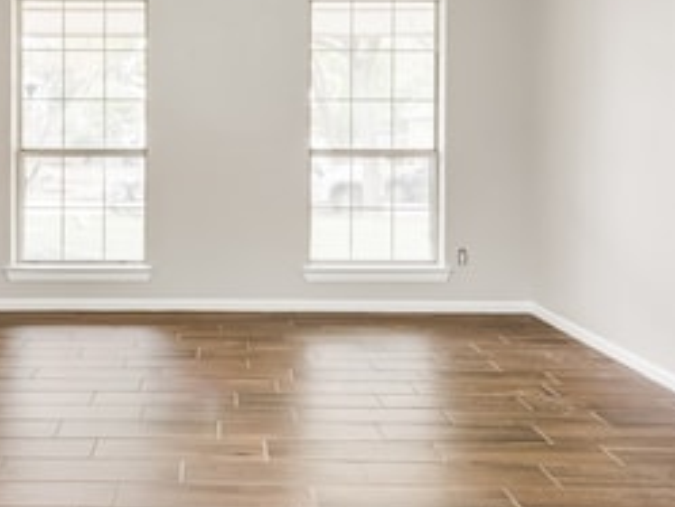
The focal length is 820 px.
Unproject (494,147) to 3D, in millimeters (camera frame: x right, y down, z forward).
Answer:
(1021, -732, 5662)

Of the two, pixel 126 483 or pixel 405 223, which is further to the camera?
pixel 405 223

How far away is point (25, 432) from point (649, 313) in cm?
297

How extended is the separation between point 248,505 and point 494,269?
350cm

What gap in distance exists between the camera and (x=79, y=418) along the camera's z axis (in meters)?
3.29

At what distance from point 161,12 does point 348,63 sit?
1318mm

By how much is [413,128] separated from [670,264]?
207 cm

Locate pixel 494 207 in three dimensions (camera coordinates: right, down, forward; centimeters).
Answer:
(102, -33, 572)

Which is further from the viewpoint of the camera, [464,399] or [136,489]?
[464,399]

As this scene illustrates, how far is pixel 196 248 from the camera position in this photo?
5.45 metres

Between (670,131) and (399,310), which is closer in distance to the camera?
(670,131)

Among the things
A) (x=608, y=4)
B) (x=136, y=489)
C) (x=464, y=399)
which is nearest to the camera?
(x=136, y=489)

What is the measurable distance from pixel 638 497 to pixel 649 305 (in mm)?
1657

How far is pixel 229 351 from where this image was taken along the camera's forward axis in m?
4.46

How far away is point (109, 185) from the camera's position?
5400 mm

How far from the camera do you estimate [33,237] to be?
17.7ft

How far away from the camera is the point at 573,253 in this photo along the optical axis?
5.20 metres

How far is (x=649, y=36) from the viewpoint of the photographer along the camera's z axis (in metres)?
4.16

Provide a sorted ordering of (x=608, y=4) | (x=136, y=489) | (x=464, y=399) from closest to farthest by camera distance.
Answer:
1. (x=136, y=489)
2. (x=464, y=399)
3. (x=608, y=4)

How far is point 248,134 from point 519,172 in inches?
72.4

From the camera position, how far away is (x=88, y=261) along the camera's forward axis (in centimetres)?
542

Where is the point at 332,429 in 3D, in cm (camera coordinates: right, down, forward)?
(-4, 67, 332)

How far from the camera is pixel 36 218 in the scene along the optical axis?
212 inches
